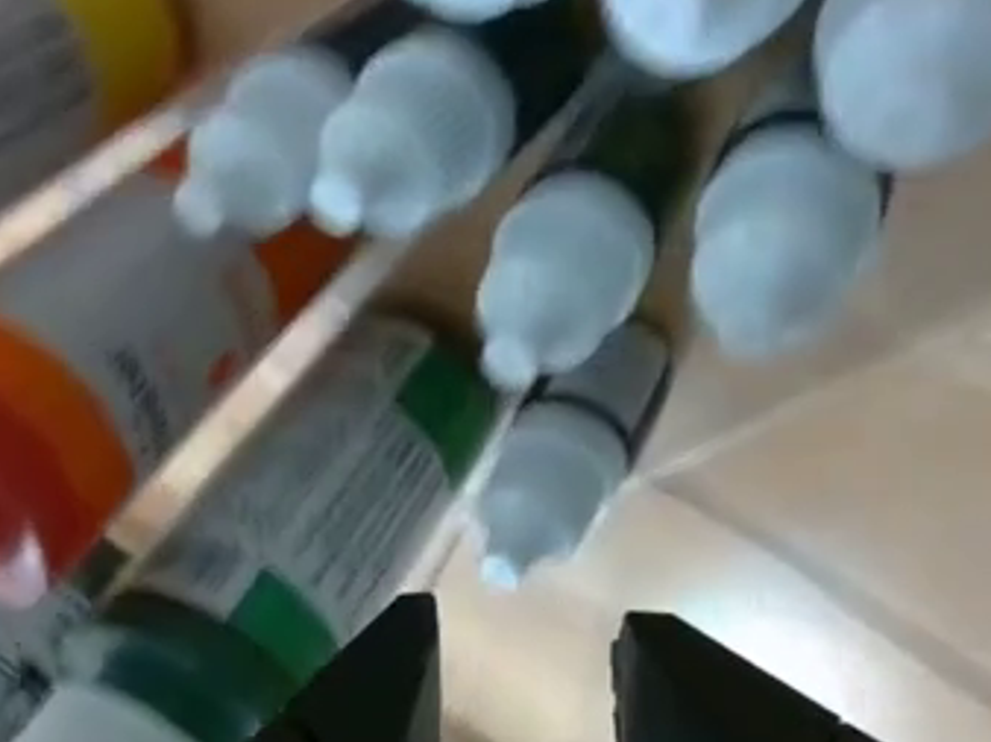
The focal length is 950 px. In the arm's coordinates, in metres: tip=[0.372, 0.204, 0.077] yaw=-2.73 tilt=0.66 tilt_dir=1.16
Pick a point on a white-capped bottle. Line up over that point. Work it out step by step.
White-capped bottle: at (581, 423)
Where the gripper would land: (638, 478)
Error right in the picture: about -0.010 m
Error up in the picture: about 0.003 m
Picture right, in the arm's axes = (cos(yaw), sin(yaw)) = (cos(-2.73), sin(-2.73)) = (-0.916, -0.400)
Picture up, in the arm's axes = (-sin(yaw), cos(yaw)) = (0.400, -0.916)
Move = error right * picture right + error up * picture up = -0.010 * (-0.916, -0.400) + 0.003 * (0.400, -0.916) = (0.010, 0.001) m
Target = tip + move = (0.372, 0.204) + (0.010, 0.001) = (0.382, 0.205) m
Length of the move = sqrt(0.010^2 + 0.001^2) = 0.010 m
Lined up before the move (within 0.02 m)? 0.010 < 0.02, so yes
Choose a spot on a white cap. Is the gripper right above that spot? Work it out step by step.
White cap: at (933, 13)
Where the gripper would land: (638, 478)
Error right in the picture: about 0.017 m
Error up in the picture: about 0.062 m
Picture right, in the arm's axes = (cos(yaw), sin(yaw)) = (cos(-2.73), sin(-2.73)) = (-0.916, -0.400)
Picture up, in the arm's axes = (-sin(yaw), cos(yaw)) = (0.400, -0.916)
Move = error right * picture right + error up * picture up = 0.017 * (-0.916, -0.400) + 0.062 * (0.400, -0.916) = (0.009, -0.064) m
Target = tip + move = (0.372, 0.204) + (0.009, -0.064) = (0.381, 0.140) m
Length of the move = sqrt(0.009^2 + (-0.064)^2) = 0.065 m
Lined up (within 0.02 m)? 0.065 >= 0.02, so no
